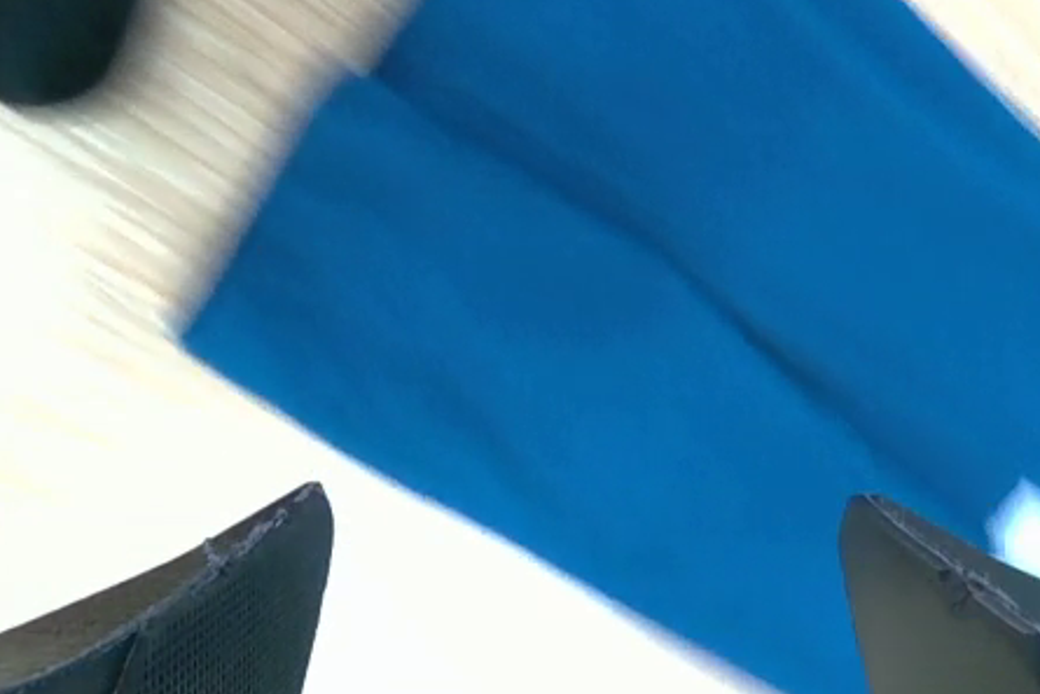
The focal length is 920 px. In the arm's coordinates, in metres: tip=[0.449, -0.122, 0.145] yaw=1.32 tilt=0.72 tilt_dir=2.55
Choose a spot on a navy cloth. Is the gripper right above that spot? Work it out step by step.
Navy cloth: pixel (667, 255)
Where the gripper would land: (477, 375)
Error right in the picture ≈ 0.057 m
Error up in the picture ≈ 0.034 m
Picture right, in the arm's axes = (cos(yaw), sin(yaw)) = (cos(1.32), sin(1.32)) = (0.248, 0.969)
Picture up, in the arm's axes = (-sin(yaw), cos(yaw)) = (-0.969, 0.248)
Move = error right · picture right + error up · picture up = 0.057 · (0.248, 0.969) + 0.034 · (-0.969, 0.248) = (-0.019, 0.064) m
Target = tip + move = (0.449, -0.122) + (-0.019, 0.064) = (0.430, -0.058) m
Distance to move = √((-0.019)² + 0.064²) = 0.067 m
Lined up (within 0.02 m)? 0.067 ≥ 0.02, so no
